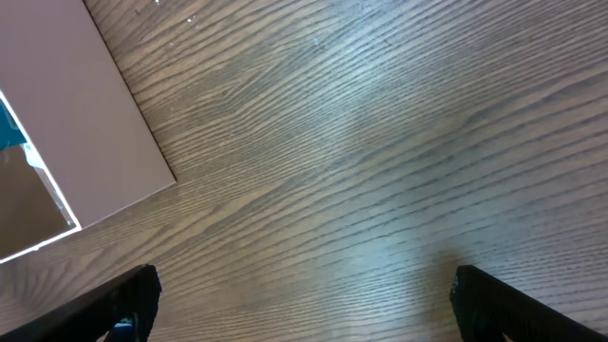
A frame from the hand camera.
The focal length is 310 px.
[INFO] point (515, 115) camera depth: 0.204 meters
[INFO] point (126, 269) camera depth: 0.369 meters
[INFO] point (375, 207) camera depth: 0.252 meters
[INFO] point (180, 278) camera depth: 0.346 meters
[INFO] point (441, 102) camera depth: 0.215 meters
